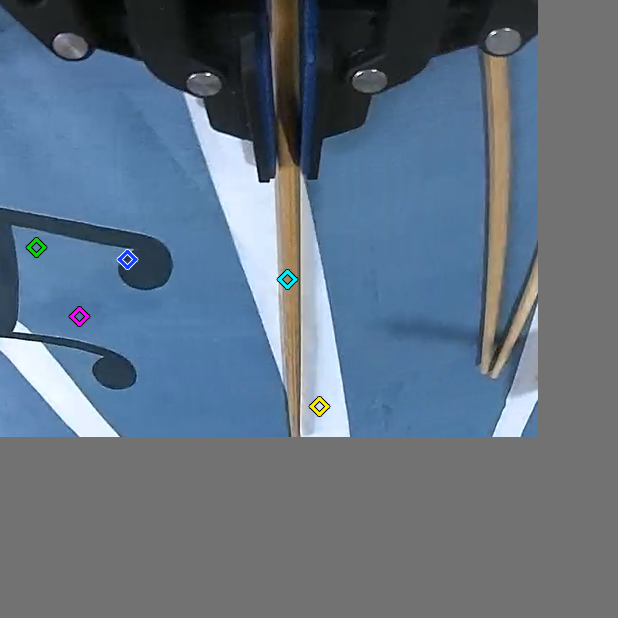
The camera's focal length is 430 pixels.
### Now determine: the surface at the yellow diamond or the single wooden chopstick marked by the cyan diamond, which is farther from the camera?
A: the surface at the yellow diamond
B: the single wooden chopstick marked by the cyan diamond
A: the surface at the yellow diamond

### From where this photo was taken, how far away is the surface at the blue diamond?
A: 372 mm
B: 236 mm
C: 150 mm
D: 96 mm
C: 150 mm

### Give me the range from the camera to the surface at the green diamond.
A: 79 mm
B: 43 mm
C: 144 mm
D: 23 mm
C: 144 mm

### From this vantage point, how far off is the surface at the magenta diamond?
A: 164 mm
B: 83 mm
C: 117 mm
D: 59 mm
A: 164 mm

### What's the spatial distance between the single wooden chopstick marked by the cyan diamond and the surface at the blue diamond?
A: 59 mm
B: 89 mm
A: 59 mm

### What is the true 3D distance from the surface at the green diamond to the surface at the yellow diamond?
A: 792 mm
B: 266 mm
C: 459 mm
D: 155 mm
D: 155 mm

